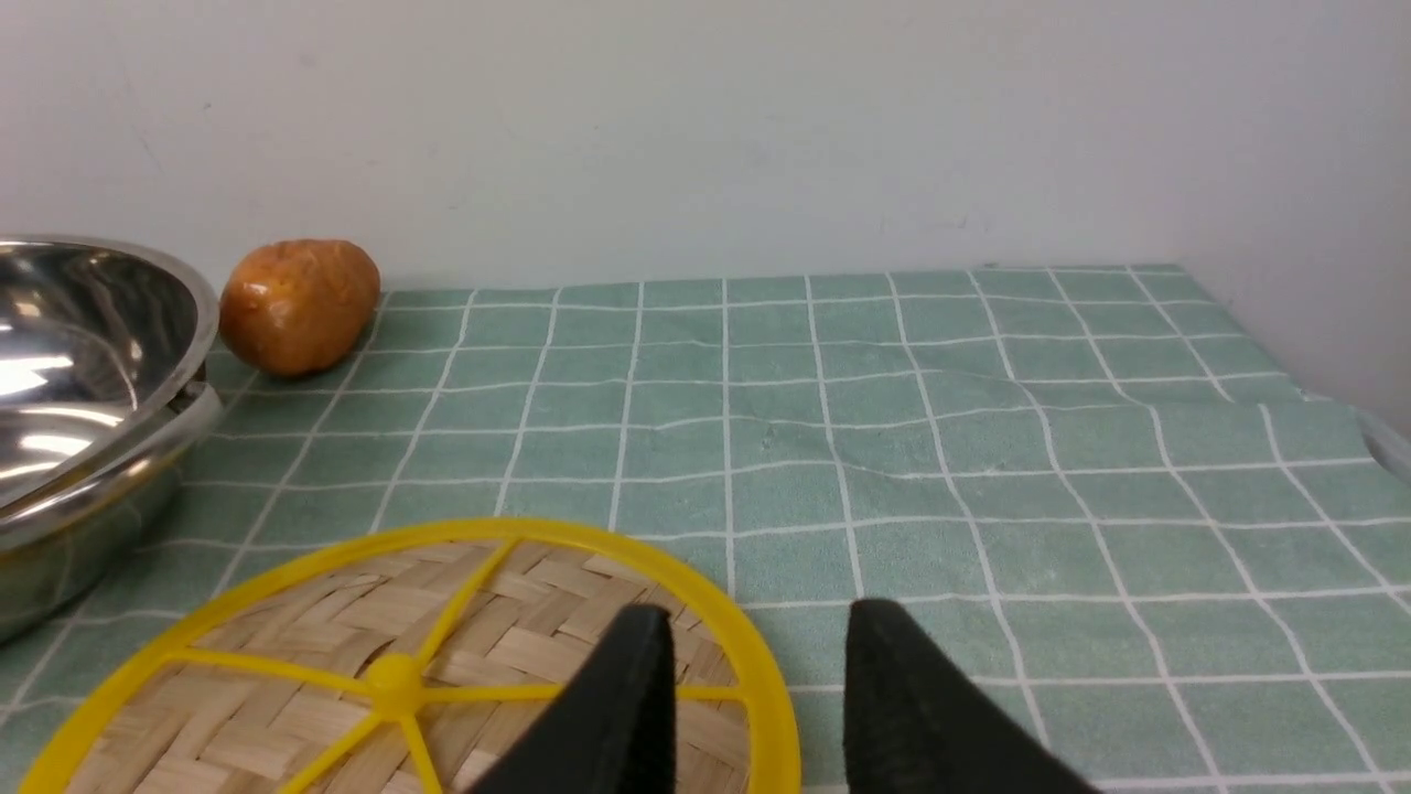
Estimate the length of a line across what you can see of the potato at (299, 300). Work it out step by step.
Physical size ≈ 6.8 cm
Opposite edges: (299, 239), (299, 376)
Size in pixels = 376 − 239 = 137 px
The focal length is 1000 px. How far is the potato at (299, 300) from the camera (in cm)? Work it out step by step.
Distance = focal length × physical size ÷ size in pixels = 1000 × 6.8 ÷ 137 = 49.6 cm
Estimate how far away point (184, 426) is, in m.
0.338
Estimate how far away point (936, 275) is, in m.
0.575
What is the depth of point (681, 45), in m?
0.506
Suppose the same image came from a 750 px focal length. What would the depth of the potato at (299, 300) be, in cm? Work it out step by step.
Distance = focal length × physical size ÷ size in pixels = 750 × 6.8 ÷ 137 = 37.2 cm
